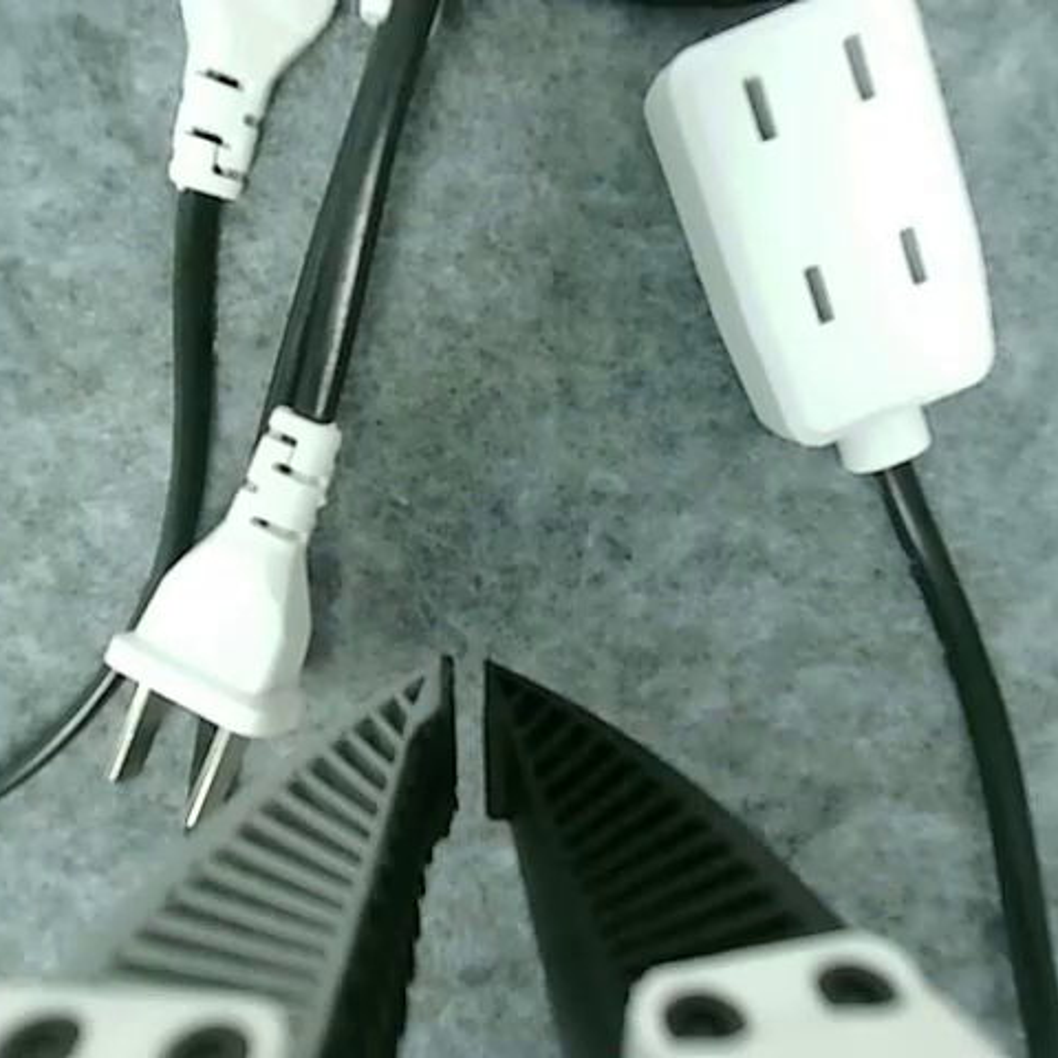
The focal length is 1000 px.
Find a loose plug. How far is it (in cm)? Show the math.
Pixel: (221, 629)
Endpoints: (174, 568), (304, 660)
Size in pixels = sqrt((304 - 174)**2 + (660 - 568)**2) = 159 px
Real size ~ 1.7 cm
Depth = focal length * real size / size in pixels = 1000 * 1.7 / 159 = 10.7 cm
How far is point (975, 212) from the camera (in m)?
0.113
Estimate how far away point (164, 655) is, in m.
0.105
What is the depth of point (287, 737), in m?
0.120
